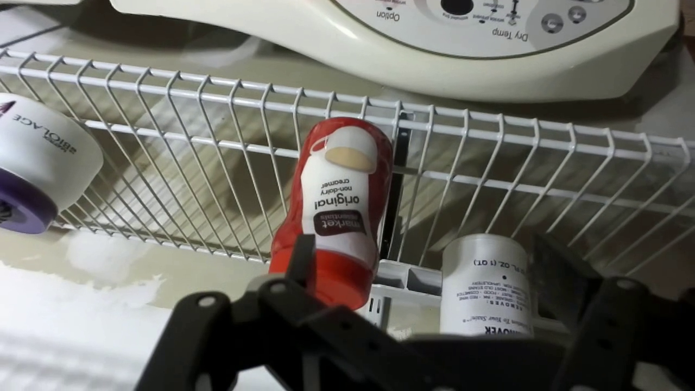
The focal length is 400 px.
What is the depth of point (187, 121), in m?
0.332
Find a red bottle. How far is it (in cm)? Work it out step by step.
Pixel: (341, 181)
Edges: (290, 196), (379, 221)
Size in pixels = √((379 - 290)² + (221 - 196)²) = 92 px
Actual size ≈ 6.2 cm
Depth = focal length × actual size / size in pixels = 400 × 6.2 / 92 = 27.0 cm
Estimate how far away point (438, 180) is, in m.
0.335
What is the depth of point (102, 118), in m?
0.343
